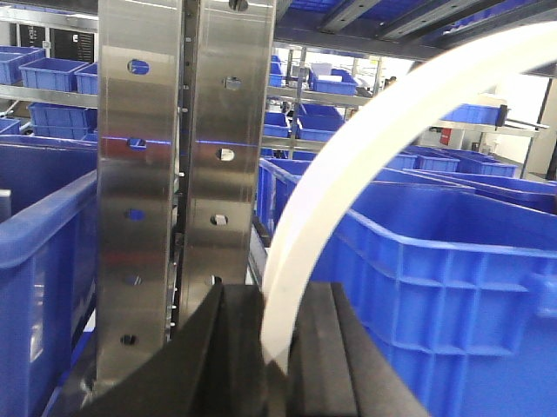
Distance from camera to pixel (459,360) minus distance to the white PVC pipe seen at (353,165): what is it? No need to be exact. 0.23 metres
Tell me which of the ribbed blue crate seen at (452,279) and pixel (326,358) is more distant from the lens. The ribbed blue crate seen at (452,279)
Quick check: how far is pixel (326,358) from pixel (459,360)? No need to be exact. 0.29 metres
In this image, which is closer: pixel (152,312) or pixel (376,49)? Pixel (152,312)
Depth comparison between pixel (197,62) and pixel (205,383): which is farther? Pixel (197,62)
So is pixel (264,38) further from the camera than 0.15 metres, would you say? Yes
